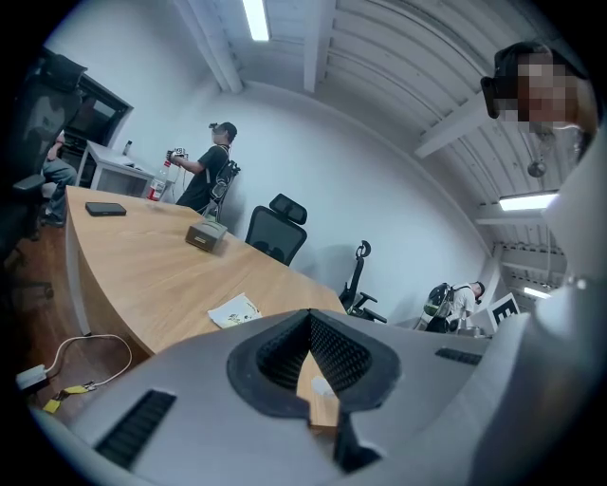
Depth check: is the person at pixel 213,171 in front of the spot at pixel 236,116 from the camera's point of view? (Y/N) Y
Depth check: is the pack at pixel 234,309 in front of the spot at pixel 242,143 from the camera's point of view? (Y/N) Y
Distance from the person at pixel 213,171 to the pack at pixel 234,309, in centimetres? around 131.1 centimetres
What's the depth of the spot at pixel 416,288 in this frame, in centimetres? around 178.9 centimetres
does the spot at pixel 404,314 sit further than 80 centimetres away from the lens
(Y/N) Y
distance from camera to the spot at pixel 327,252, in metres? around 1.718 metres
